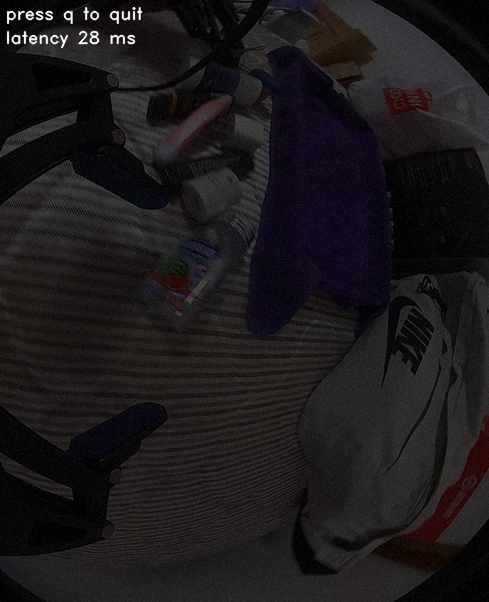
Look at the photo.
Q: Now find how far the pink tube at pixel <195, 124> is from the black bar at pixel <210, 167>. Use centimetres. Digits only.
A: 3.7
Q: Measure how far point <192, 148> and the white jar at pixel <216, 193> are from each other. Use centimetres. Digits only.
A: 5.9
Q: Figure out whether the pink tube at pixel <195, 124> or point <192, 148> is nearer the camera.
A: pink tube at pixel <195, 124>
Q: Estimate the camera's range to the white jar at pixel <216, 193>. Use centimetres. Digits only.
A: 13.3
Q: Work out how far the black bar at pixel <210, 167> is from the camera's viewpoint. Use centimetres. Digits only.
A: 14.8
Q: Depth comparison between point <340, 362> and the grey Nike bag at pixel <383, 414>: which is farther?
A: point <340, 362>
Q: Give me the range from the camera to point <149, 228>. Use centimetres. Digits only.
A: 13.9
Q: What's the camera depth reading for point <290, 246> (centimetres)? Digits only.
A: 15.7
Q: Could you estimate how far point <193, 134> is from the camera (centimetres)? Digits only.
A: 13.2
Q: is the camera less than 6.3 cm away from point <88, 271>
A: no
